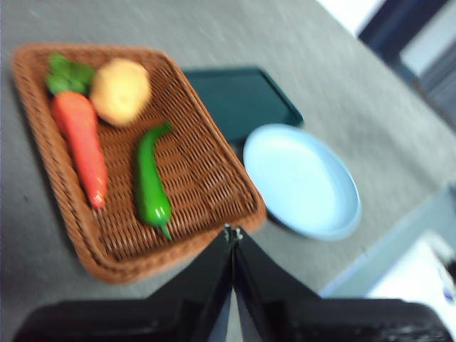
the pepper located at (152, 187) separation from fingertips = 22.2 cm
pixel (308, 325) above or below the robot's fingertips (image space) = below
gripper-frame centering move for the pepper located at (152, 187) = 8.5 cm to the left, 6.2 cm down
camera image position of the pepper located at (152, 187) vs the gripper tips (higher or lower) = higher
